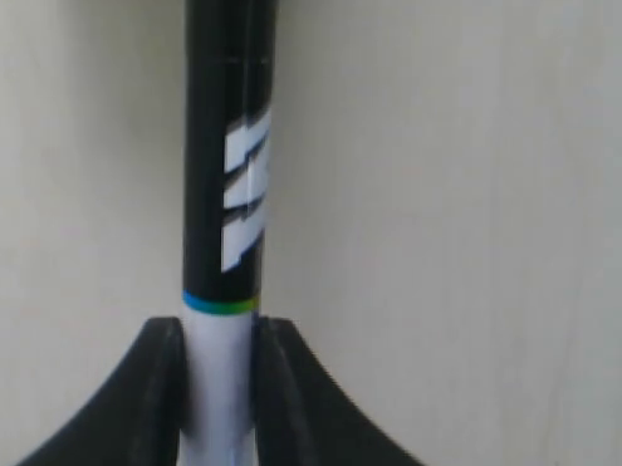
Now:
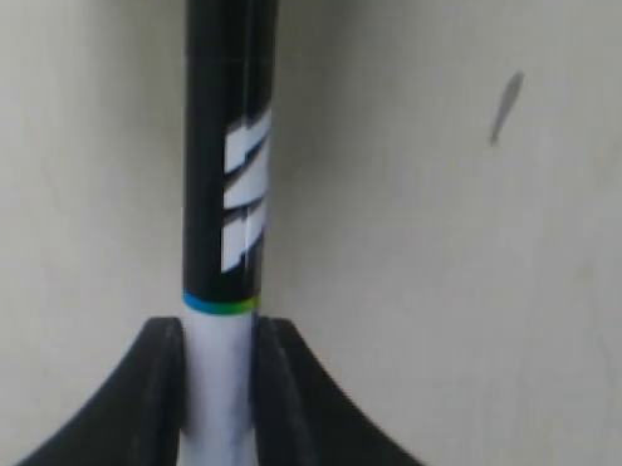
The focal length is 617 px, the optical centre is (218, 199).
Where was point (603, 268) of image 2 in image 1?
[561, 71]
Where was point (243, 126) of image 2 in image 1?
moved
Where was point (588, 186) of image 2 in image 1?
out of view
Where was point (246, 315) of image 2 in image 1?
moved
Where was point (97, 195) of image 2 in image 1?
[78, 63]
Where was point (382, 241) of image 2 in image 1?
[348, 74]
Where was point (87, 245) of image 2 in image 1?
[73, 116]
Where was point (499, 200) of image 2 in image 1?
[454, 14]
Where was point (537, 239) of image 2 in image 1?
[494, 50]
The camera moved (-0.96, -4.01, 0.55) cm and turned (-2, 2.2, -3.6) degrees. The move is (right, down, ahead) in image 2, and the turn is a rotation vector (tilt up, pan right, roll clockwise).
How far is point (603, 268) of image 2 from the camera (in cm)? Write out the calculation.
Same point in image 1: (561, 71)
Lens distortion: small
Corrected for the turn = (561, 71) rotated by (2, -2.2, 3.6) degrees = (541, 72)
Parallax in y = 72 - 268 = -196 px
Pixels from centre = 72 - 199 = -127 px
Depth = (focal length * move down - pixels from centre * move ahead) / parallax = (617 * (-4.01) - (-127) * 0.55) / (-196) = (-2474.17 - (-69.85)) / (-196) = -2404.32 / (-196) = 12.3 cm
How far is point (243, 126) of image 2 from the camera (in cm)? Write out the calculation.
Same point in image 1: it moved, so can't triangulate
Depth ≈ 9.8 cm
